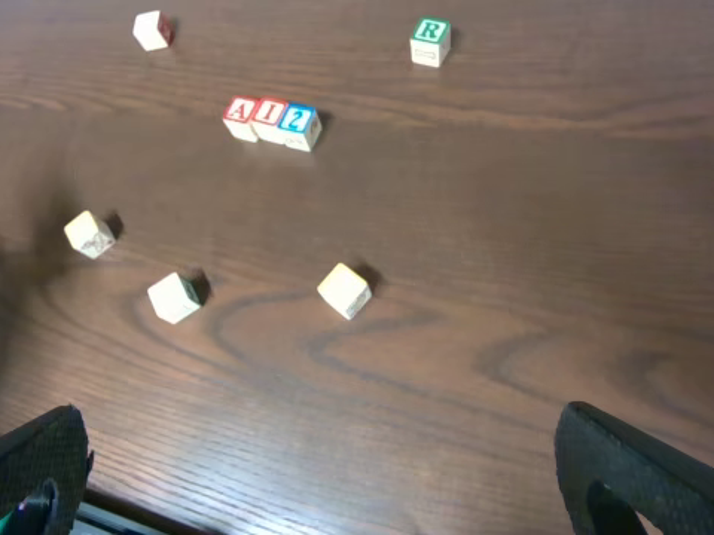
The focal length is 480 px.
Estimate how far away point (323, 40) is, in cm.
52.6
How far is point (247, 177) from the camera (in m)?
0.484
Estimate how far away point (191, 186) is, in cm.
49.8
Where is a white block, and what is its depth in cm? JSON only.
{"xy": [88, 232], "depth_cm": 47.0}
